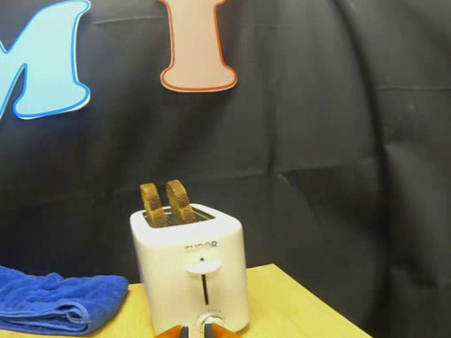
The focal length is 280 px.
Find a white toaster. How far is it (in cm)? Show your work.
Location: (189, 254)
Opposite edges: (141, 280), (246, 265)
Span in pixels = √((246 − 141)² + (280 − 265)²) = 106 px
True span ≈ 11.9 cm
Distance = focal length × true span ÷ span in pixels = 280 × 11.9 ÷ 106 = 31.4 cm
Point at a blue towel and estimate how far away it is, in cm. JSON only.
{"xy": [51, 305], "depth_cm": 35.6}
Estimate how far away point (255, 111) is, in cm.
53.8
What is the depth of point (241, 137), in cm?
53.7
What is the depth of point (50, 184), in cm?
45.1
